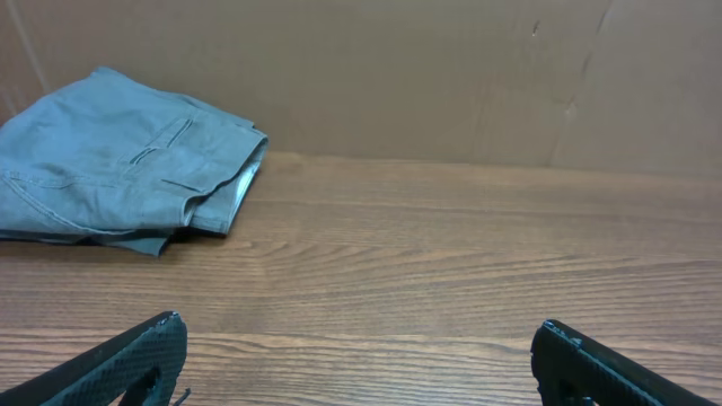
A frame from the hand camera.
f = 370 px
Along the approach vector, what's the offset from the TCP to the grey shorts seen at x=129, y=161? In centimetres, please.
30.6 centimetres.
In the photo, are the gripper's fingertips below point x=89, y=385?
No.
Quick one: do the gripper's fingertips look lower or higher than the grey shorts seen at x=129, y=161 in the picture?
Lower.
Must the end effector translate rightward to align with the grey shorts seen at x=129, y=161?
No.
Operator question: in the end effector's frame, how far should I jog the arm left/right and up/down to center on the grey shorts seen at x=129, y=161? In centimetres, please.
25.6 centimetres to the left, then 6.1 centimetres down.
